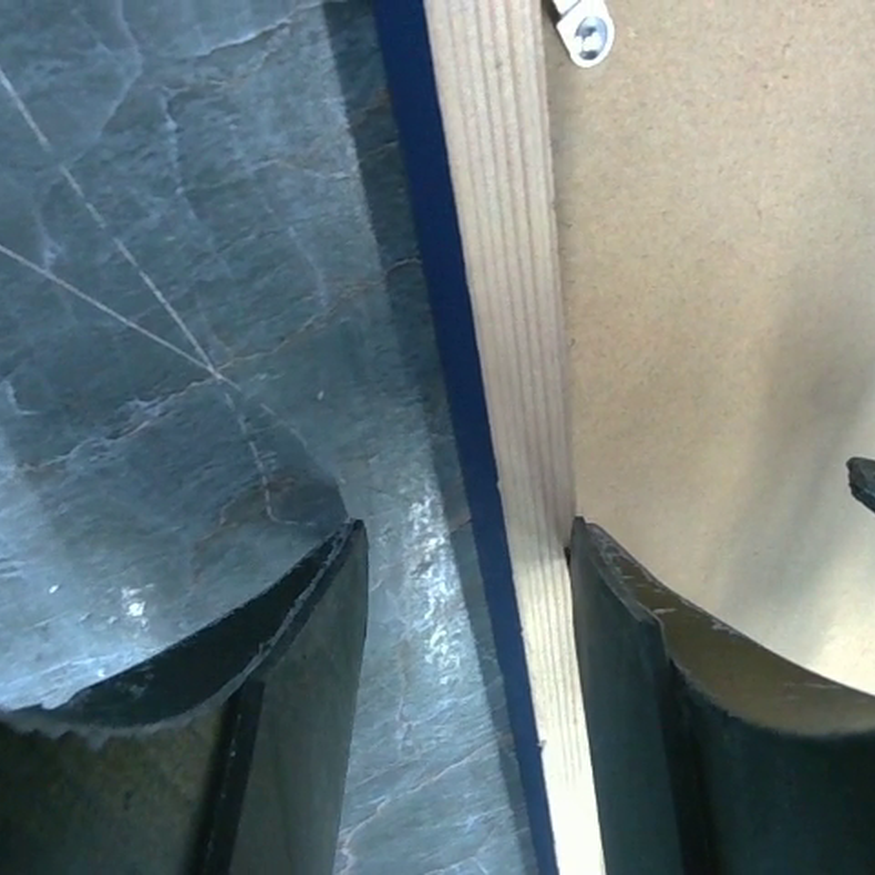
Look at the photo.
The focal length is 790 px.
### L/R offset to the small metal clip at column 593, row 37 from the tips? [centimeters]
1.8 right

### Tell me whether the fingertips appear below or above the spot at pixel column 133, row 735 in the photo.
above

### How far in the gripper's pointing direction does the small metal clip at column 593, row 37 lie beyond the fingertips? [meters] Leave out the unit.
0.033

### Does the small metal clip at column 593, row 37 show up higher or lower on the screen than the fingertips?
higher

